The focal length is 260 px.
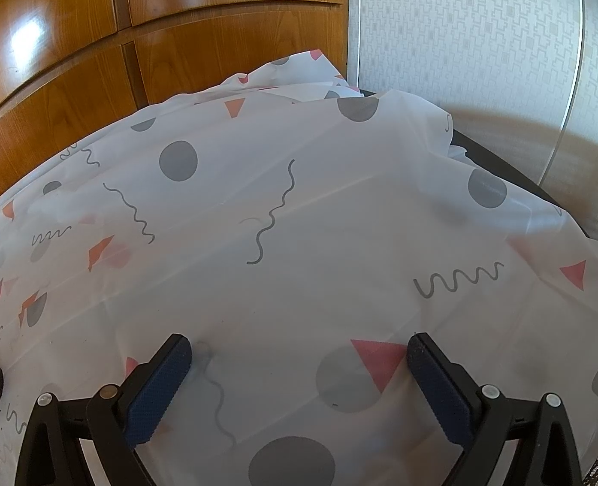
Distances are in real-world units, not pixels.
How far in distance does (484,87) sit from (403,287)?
333mm

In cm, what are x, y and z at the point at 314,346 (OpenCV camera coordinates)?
(0.7, 4.5, 10.9)

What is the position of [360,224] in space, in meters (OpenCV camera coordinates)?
(0.037, -0.011, 0.157)

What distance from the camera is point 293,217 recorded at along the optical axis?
161mm

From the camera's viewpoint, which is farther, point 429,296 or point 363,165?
point 363,165

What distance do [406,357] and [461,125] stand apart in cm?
36.1

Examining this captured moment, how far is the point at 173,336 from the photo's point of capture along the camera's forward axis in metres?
0.098

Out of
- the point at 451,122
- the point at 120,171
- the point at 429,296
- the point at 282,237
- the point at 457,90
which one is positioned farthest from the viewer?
the point at 457,90

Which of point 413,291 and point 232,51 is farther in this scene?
point 232,51

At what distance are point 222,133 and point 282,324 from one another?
0.134 meters

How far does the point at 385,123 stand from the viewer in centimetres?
16.7

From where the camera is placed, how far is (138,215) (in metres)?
0.177

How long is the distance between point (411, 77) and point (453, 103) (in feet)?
0.288

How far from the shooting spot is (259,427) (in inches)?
3.31

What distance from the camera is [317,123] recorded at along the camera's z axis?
0.170 metres

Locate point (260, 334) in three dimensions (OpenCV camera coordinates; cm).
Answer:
(-1.7, 4.1, 11.3)

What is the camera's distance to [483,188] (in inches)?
5.76

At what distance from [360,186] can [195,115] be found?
194 millimetres

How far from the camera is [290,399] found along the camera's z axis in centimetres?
9.3

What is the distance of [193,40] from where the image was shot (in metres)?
0.283

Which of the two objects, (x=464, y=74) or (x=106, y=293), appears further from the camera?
(x=464, y=74)

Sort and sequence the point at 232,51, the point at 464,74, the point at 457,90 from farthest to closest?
the point at 232,51, the point at 457,90, the point at 464,74

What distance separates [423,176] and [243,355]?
0.160 meters
